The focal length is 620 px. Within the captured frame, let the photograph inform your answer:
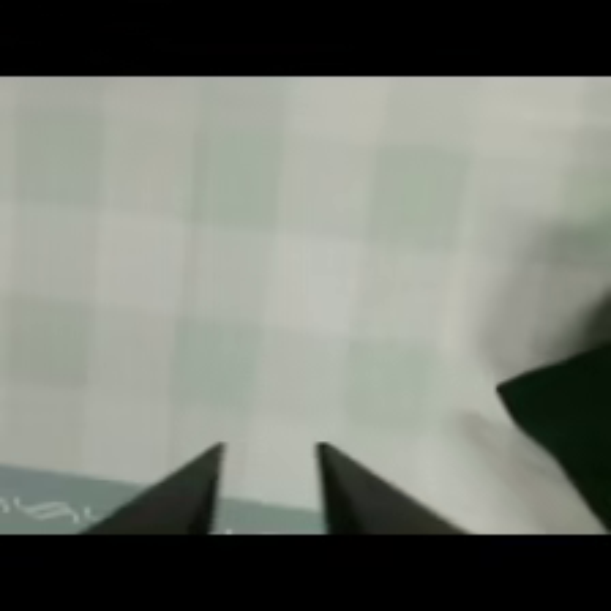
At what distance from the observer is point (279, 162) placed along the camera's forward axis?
0.280m

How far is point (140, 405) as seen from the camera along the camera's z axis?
0.307 metres

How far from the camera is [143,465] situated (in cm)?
31.2

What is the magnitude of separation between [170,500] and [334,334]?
0.531 ft

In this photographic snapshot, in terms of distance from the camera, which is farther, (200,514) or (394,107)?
(394,107)

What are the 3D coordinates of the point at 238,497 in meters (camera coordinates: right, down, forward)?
(-0.013, 0.079, 0.311)

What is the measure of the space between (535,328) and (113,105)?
216 millimetres

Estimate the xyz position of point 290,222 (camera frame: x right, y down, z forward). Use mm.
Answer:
(11, -53, 285)

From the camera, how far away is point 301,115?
0.276 metres

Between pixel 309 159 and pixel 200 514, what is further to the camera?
pixel 309 159

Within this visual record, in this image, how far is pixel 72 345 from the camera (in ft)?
0.998

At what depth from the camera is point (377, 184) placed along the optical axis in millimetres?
278

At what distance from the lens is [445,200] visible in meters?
0.277

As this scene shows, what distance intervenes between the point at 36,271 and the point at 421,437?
0.200 meters

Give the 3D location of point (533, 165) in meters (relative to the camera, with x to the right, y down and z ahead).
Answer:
(0.116, -0.076, 0.272)

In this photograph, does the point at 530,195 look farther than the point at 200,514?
Yes

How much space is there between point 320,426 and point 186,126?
15.2 cm

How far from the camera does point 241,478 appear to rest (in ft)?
1.016

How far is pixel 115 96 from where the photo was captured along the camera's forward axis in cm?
28.0

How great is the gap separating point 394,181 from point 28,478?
23.1 cm

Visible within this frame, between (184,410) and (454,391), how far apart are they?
0.129m
